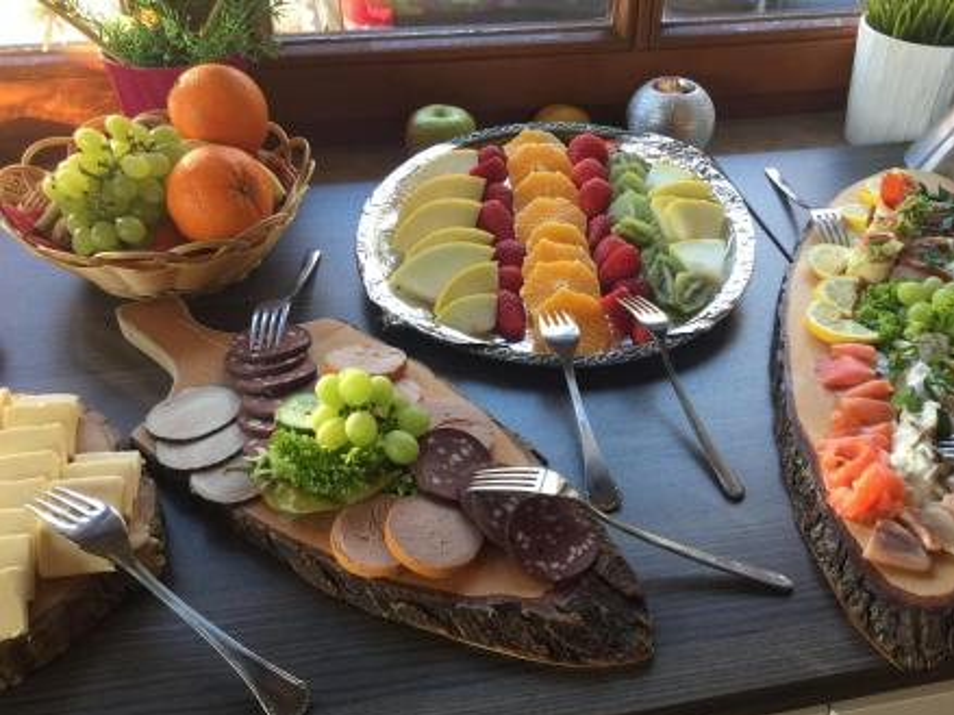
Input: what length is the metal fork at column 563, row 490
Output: That's around 0.199 m.
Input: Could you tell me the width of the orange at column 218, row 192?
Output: 0.074 m
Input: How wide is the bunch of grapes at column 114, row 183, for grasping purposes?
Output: Something like 0.102 m.
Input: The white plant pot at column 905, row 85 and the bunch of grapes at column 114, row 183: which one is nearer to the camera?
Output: The bunch of grapes is nearer.
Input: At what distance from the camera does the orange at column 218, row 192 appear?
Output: Maybe 1.014 m.
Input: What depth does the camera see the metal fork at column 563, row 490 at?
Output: That's 0.877 m.
